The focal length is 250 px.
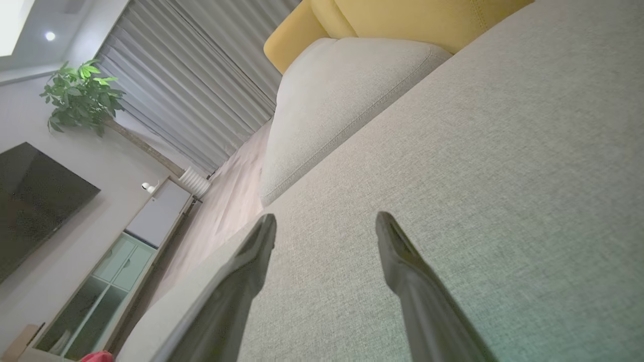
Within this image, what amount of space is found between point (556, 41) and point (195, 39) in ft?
12.652

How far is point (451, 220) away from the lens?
6.66 inches

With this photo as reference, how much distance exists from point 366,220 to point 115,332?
224.9 centimetres

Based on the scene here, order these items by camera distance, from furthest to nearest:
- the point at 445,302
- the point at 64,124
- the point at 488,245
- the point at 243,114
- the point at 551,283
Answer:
the point at 243,114, the point at 64,124, the point at 488,245, the point at 551,283, the point at 445,302

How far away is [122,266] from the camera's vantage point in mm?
1927

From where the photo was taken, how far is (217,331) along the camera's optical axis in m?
0.062

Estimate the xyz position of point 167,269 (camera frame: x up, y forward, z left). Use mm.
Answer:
(-613, 2215, 1401)

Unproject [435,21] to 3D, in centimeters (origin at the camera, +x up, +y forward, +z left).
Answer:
(37.3, 50.1, -23.5)

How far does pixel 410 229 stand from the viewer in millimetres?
186

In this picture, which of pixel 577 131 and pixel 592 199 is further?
pixel 577 131

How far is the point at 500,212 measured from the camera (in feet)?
0.494

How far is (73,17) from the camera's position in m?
2.622

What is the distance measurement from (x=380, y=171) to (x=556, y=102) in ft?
0.471

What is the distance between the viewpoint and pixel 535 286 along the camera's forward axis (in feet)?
0.392

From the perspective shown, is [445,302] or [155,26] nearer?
[445,302]

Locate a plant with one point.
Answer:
[81, 95]

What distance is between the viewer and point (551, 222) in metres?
0.130

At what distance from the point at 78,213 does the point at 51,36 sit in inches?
84.41
